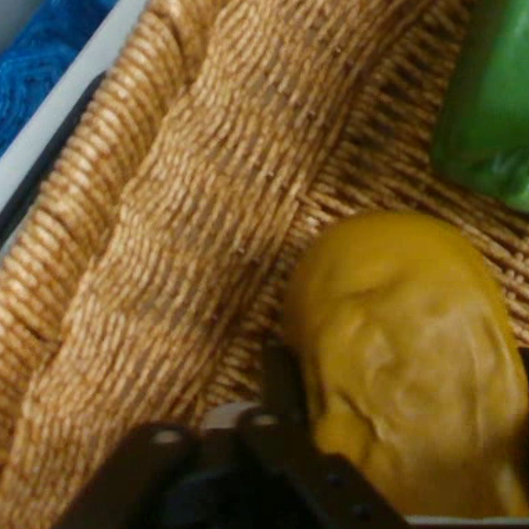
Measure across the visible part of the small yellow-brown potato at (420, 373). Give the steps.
Physical span ≈ 4.1 cm
Edge pixels: (307, 404), (516, 347)
Apparent span = √((516 − 307)² + (404 − 347)²) = 217 px
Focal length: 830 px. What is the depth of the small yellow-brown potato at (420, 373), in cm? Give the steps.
Depth = focal length × physical span / apparent span = 830 × 4.1 / 217 = 15.7 cm
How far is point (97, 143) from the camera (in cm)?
16.7
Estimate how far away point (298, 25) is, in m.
0.227
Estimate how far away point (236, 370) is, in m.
0.227
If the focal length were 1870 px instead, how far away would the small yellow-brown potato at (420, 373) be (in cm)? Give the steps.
Depth = focal length × physical span / apparent span = 1870 × 4.1 / 217 = 35.3 cm
